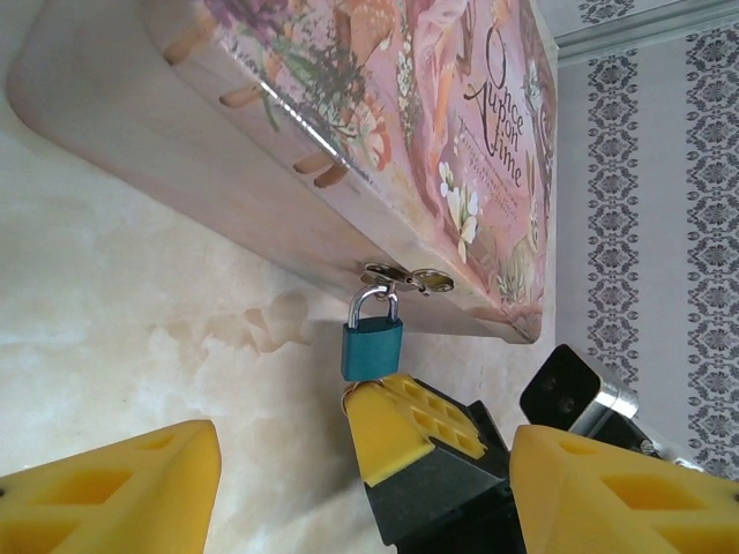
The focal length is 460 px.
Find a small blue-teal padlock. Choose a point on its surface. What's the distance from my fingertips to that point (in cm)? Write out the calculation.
Where the fingertips would meet: at (365, 446), depth ~ 9.4 cm
Small blue-teal padlock: at (373, 339), depth ~ 18.2 cm
Ahead = object depth - fingertip depth = 18.2 - 9.4 = 8.8 cm
Right of the fingertips ~ 0.4 cm
Down from the fingertips ~ -1.1 cm
Total distance = sqrt(ahead**2 + right**2 + down**2) = sqrt(8.8**2 + 0.4**2 + (-1.1)**2) = 8.9 cm
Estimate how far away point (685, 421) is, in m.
0.646
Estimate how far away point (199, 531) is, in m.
0.085
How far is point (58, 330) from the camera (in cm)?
13.3
